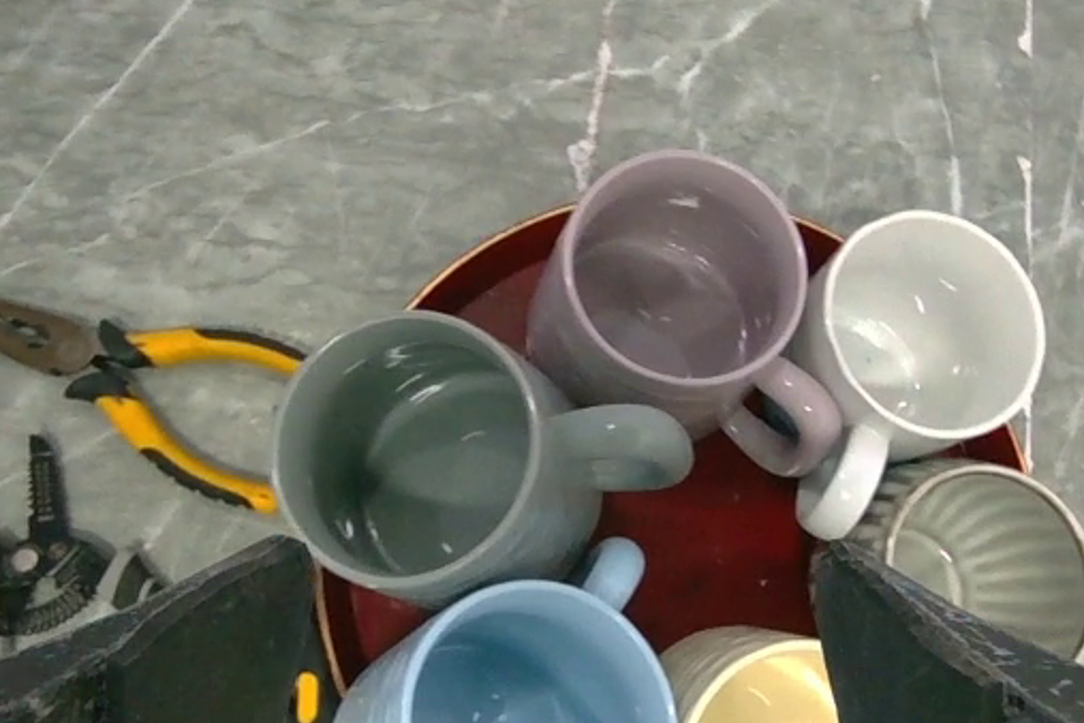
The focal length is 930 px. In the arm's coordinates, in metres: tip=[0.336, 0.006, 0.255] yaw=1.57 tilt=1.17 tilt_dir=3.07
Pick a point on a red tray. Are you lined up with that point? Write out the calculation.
Red tray: pixel (728, 546)
Where the gripper would land if it went straight down: (491, 637)
Gap right in the image ≈ 0.103 m
Gap up in the image ≈ 0.043 m
Image right, in the arm's axes = (cos(yaw), sin(yaw)) = (cos(1.57), sin(1.57)) = (0.001, 1.000)
Image up, in the arm's axes = (-sin(yaw), cos(yaw)) = (-1.000, 0.001)
Move = gap right × image right + gap up × image up = 0.103 × (0.001, 1.000) + 0.043 × (-1.000, 0.001) = (-0.043, 0.103) m
New position = tip + move = (0.336, 0.006) + (-0.043, 0.103) = (0.293, 0.109) m
Length of the move = √((-0.043)² + 0.103²) = 0.112 m
Lined up (within 0.02 m)? 0.112 ≥ 0.02, so no
